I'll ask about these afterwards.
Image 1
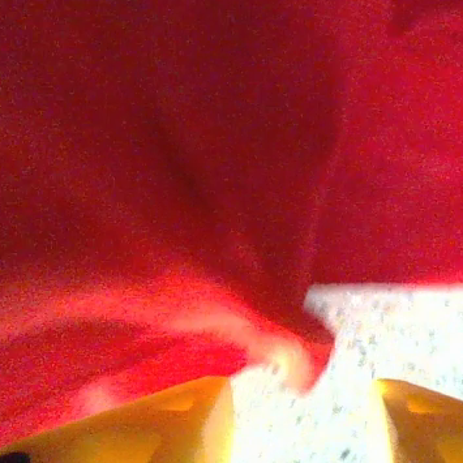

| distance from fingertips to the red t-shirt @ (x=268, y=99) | 5.5 centimeters. |
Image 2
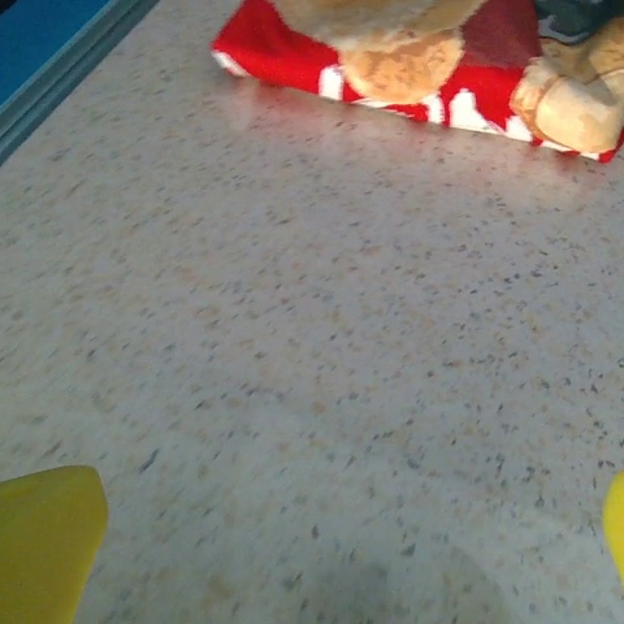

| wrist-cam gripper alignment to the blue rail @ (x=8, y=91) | 18.6 centimeters left, 5.6 centimeters up. |
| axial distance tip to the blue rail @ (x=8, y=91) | 22.1 centimeters. |
